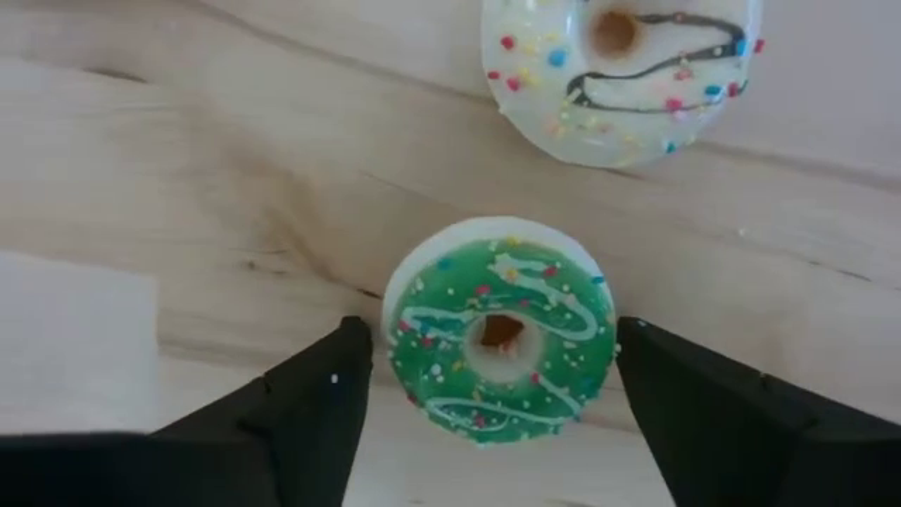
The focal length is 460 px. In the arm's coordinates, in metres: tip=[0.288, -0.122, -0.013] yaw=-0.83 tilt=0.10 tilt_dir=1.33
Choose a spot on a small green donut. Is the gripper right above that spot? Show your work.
Small green donut: at (500, 338)
Going straight down, the gripper lands at: (495, 335)
Offset right in the image ~ 0.001 m
Offset up in the image ~ 0.004 m
Image right, in the arm's axes = (cos(yaw), sin(yaw)) = (cos(-0.83), sin(-0.83)) = (0.675, -0.738)
Image up, in the arm's axes = (-sin(yaw), cos(yaw)) = (0.738, 0.675)
Move = offset right * image right + offset up * image up = 0.001 * (0.675, -0.738) + 0.004 * (0.738, 0.675) = (0.004, 0.002) m
Target = tip + move = (0.288, -0.122) + (0.004, 0.002) = (0.292, -0.120) m
Length of the move = sqrt(0.004**2 + 0.002**2) = 0.004 m
Lined up (within 0.02 m)? 0.004 < 0.02, so yes
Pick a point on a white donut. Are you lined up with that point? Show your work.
White donut: at (620, 71)
Going straight down, the gripper lands at: (495, 335)
Offset right in the image ~ 0.020 m
Offset up in the image ~ 0.058 m
Image right, in the arm's axes = (cos(yaw), sin(yaw)) = (cos(-0.83), sin(-0.83)) = (0.675, -0.738)
Image up, in the arm's axes = (-sin(yaw), cos(yaw)) = (0.738, 0.675)
Move = offset right * image right + offset up * image up = 0.020 * (0.675, -0.738) + 0.058 * (0.738, 0.675) = (0.056, 0.024) m
Target = tip + move = (0.288, -0.122) + (0.056, 0.024) = (0.344, -0.098) m
Length of the move = sqrt(0.056**2 + 0.024**2) = 0.061 m
Lined up (within 0.02 m)? 0.061 >= 0.02, so no
